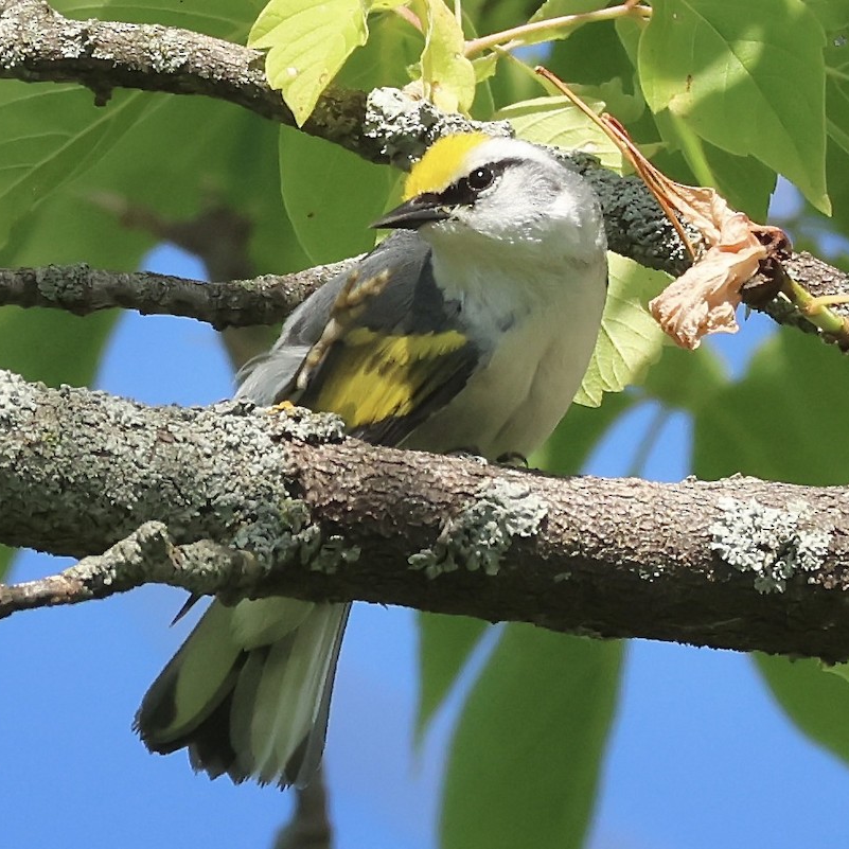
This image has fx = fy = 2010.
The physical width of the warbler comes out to 4.7 cm.
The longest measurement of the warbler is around 12.3 cm.
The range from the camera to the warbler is 34.0 cm.
